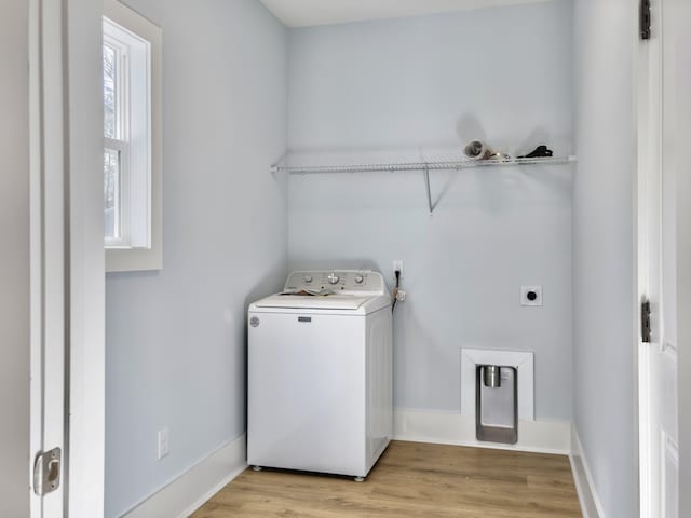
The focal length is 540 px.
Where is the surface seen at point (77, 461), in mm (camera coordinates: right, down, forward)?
(-346, 261, 700)

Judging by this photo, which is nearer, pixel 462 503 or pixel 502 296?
pixel 462 503

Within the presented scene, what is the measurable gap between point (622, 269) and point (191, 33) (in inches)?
76.0

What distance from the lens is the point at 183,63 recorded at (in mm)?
2285

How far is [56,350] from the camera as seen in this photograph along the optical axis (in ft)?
2.19

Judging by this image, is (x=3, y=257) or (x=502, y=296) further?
(x=502, y=296)

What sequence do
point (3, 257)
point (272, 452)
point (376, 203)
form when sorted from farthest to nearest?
point (376, 203) → point (272, 452) → point (3, 257)

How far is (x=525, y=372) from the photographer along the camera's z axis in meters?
3.06

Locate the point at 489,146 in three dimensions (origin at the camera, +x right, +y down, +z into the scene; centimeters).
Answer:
(83, -65, 311)

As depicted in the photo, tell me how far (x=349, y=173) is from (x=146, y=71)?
153cm

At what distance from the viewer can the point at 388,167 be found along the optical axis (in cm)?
325

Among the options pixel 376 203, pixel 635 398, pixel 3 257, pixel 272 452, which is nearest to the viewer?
pixel 3 257

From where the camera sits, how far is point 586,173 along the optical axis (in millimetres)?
2352

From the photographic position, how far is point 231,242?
8.86 feet

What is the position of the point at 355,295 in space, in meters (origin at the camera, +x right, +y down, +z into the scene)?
(0.06, 0.21, 3.09)

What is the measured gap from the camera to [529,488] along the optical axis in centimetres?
254

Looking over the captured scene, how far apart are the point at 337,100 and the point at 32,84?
2863 millimetres

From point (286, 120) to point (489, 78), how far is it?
125 centimetres

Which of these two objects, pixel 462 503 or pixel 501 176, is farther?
pixel 501 176

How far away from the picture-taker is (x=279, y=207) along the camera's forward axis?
3303 mm

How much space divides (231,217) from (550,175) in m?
1.75

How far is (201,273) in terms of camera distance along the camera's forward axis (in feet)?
7.95

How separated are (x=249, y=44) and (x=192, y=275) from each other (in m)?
1.34
